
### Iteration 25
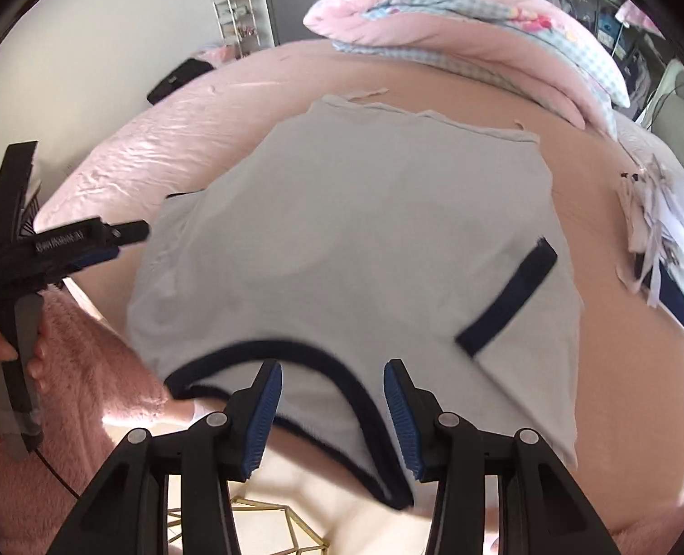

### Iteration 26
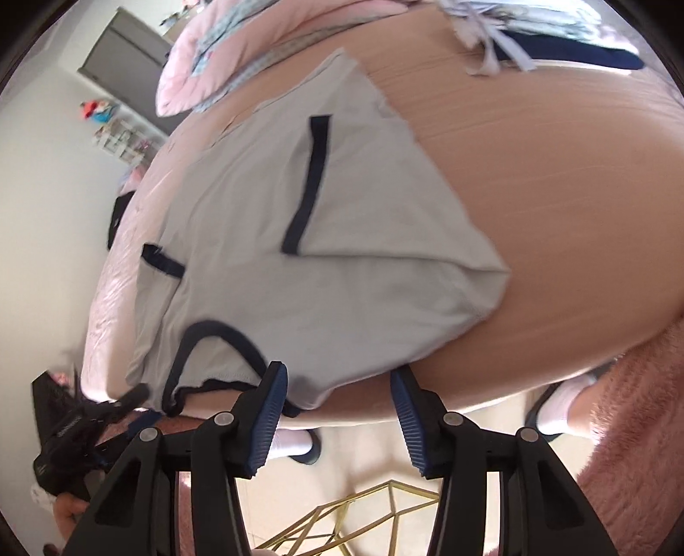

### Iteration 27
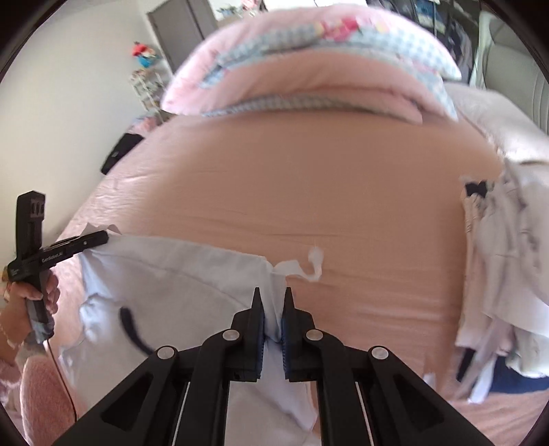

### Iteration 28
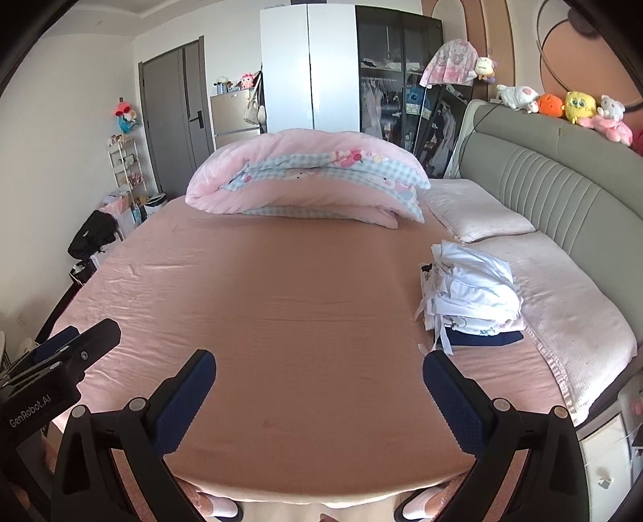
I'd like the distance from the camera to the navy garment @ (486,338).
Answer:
41.8 cm.
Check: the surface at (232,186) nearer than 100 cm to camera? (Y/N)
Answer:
Y.
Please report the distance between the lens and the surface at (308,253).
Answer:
73.4 cm.
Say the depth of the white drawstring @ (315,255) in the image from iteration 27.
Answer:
23.1 cm.
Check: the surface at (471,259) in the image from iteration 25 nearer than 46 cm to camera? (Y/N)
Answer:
Y.
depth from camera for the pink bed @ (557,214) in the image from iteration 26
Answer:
10.3 cm.
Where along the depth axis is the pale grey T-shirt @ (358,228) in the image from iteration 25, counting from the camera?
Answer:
22.5 cm.
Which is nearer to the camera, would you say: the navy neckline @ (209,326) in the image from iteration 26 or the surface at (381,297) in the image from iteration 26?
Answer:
The surface at (381,297) in the image from iteration 26.
